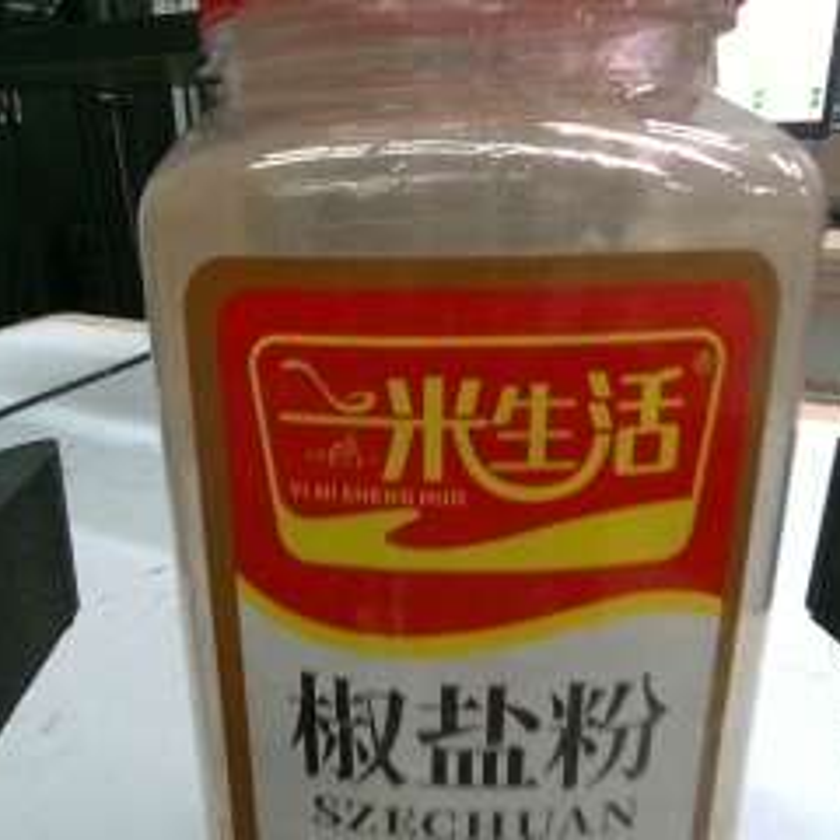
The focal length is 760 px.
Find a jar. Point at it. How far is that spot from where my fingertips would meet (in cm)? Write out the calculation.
Where the fingertips would meet: at (429, 476), depth ~ 11.2 cm
Jar: at (481, 232), depth ~ 6.5 cm
Ahead = object depth - fingertip depth = 6.5 - 11.2 = -4.7 cm
Right of the fingertips ~ 0.1 cm
Down from the fingertips ~ -2.4 cm
Distance = sqrt(ahead**2 + right**2 + down**2) = sqrt((-4.7)**2 + 0.1**2 + (-2.4)**2) = 5.3 cm
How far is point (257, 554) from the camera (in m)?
0.079
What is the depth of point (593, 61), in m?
0.069
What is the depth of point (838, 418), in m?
0.461
